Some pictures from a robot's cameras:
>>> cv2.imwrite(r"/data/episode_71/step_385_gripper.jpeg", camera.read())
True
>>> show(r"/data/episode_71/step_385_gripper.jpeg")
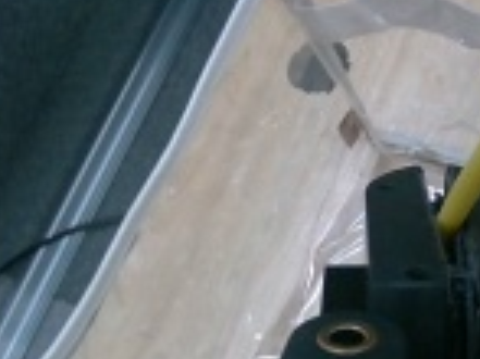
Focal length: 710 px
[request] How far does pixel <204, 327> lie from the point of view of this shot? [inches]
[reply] 20.6
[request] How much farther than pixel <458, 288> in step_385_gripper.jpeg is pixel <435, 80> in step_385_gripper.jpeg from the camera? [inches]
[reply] 16.8
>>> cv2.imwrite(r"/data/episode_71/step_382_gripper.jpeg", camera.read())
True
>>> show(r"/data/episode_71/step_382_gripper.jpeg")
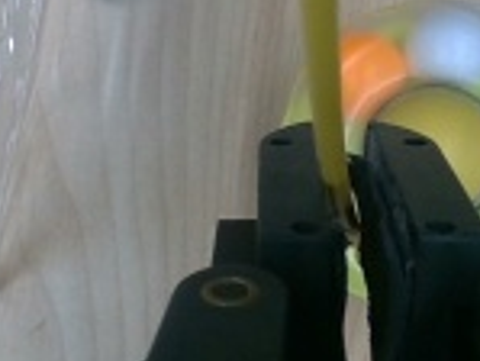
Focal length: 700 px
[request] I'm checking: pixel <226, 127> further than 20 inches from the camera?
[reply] No.
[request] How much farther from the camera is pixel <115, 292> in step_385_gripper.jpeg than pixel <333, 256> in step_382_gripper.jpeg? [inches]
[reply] 18.9
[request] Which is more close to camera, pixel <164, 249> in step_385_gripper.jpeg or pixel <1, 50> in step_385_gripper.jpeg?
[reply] pixel <164, 249> in step_385_gripper.jpeg
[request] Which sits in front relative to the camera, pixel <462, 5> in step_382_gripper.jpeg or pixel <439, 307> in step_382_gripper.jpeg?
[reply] pixel <439, 307> in step_382_gripper.jpeg
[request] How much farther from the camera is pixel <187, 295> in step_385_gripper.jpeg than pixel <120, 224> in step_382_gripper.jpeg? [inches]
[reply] 11.3
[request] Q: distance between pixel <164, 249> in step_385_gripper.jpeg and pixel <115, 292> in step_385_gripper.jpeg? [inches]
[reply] 2.0
